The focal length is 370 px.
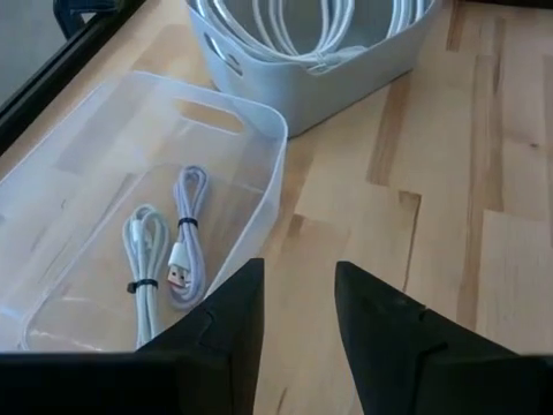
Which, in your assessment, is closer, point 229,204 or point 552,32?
point 229,204

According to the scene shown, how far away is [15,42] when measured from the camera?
6.650 feet

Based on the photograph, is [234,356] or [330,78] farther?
[330,78]

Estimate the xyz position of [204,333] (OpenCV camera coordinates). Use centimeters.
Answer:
(-1.3, 2.2, 6.4)

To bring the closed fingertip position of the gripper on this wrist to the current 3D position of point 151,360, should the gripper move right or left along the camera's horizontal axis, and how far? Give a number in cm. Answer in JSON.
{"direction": "left", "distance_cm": 1.9}

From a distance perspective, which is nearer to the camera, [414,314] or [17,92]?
[414,314]

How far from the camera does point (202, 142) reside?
329 mm

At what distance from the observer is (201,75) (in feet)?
1.246

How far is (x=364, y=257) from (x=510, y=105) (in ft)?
0.678

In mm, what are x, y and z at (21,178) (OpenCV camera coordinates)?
(-223, -26, 317)

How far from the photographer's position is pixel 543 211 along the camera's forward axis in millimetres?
273

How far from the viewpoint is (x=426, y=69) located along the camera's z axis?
36.7 cm

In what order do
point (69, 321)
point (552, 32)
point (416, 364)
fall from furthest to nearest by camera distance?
point (552, 32), point (69, 321), point (416, 364)

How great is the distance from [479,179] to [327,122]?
0.428ft

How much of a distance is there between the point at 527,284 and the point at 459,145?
12.2 cm

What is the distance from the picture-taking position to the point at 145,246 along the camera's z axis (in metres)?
0.256

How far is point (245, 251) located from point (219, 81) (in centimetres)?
17.4

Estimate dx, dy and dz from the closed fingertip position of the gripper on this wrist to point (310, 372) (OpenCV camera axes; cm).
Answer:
(1.3, 7.8, 11.1)

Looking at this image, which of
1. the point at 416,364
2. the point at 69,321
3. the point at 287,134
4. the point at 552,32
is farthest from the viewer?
the point at 552,32

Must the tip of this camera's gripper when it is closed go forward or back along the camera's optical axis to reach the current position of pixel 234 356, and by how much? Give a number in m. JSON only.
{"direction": "back", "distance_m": 0.046}

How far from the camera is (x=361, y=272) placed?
0.097 metres

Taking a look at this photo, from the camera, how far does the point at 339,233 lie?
0.271m

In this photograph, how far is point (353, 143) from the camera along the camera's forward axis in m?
0.318

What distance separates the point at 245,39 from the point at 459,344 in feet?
0.924

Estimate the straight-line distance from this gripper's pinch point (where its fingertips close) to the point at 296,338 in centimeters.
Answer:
13.7

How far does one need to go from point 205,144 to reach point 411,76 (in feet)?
0.682

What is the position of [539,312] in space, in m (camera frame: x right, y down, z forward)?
(0.163, 0.065, 0.233)
